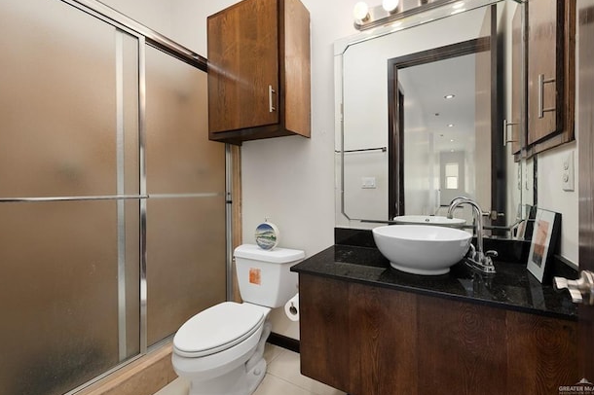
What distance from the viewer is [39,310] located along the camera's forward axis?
1170 millimetres

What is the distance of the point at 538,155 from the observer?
1.09 m

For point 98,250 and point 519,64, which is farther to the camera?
point 98,250

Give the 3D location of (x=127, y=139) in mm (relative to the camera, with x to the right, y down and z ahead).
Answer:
(-949, -325, 1447)

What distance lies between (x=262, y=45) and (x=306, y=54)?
303mm

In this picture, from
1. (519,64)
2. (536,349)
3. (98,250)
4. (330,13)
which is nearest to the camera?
(536,349)

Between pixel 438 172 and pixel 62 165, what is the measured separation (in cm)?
186

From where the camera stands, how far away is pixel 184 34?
7.43 feet

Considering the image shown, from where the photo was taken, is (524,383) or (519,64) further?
(519,64)

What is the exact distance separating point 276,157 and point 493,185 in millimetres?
1280

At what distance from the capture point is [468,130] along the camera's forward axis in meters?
1.27

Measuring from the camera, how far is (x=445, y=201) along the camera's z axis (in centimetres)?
134

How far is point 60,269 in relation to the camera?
1229mm

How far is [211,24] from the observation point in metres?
1.64

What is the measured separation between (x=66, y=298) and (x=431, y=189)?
6.24 ft

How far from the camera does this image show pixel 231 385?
52.2 inches

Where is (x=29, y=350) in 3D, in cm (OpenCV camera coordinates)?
(-116, 67, 114)

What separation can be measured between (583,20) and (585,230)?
0.42 metres

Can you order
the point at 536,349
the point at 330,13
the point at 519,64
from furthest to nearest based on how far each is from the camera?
the point at 330,13 → the point at 519,64 → the point at 536,349

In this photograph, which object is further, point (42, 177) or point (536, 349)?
point (42, 177)

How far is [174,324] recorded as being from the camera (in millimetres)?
1721

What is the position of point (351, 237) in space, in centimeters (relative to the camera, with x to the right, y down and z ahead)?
(33, 25, 156)

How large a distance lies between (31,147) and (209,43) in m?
1.11
